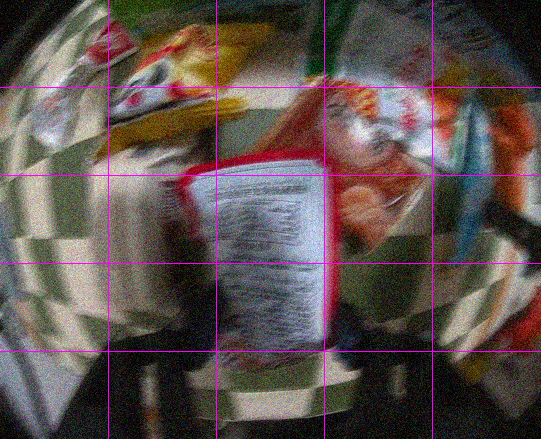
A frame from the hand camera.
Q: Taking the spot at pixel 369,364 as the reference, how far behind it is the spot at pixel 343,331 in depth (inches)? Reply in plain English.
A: Roughly 0.9 inches farther from the camera.
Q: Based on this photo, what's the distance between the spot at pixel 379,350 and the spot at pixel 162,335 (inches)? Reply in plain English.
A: Somewhere around 3.2 inches.
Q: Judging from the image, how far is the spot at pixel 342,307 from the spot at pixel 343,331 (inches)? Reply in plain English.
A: approx 0.6 inches
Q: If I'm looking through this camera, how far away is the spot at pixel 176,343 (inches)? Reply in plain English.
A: Around 2.5 inches.
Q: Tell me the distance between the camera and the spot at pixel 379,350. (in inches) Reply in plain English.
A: 2.3 inches.
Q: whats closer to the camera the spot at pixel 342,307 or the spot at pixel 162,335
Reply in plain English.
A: I'd say the spot at pixel 162,335.
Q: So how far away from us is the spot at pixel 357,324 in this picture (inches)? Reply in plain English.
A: 3.0 inches, roughly.
